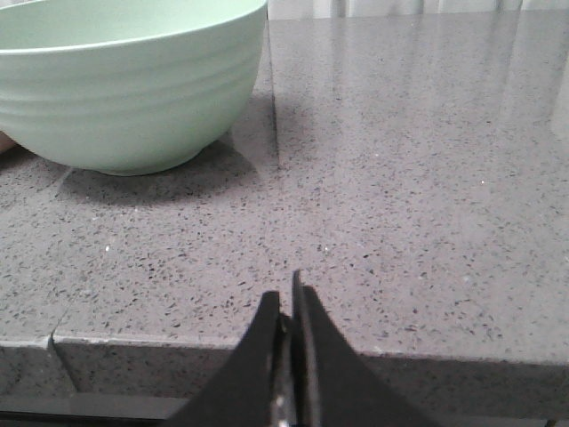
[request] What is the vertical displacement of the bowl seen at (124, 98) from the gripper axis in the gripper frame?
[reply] Up 4.3 centimeters
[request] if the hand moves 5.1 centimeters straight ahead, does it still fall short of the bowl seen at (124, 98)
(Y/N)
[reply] Y
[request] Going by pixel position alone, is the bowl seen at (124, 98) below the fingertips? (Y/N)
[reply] N
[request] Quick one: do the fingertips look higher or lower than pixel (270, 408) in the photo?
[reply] Higher
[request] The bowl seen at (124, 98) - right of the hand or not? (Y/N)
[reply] N
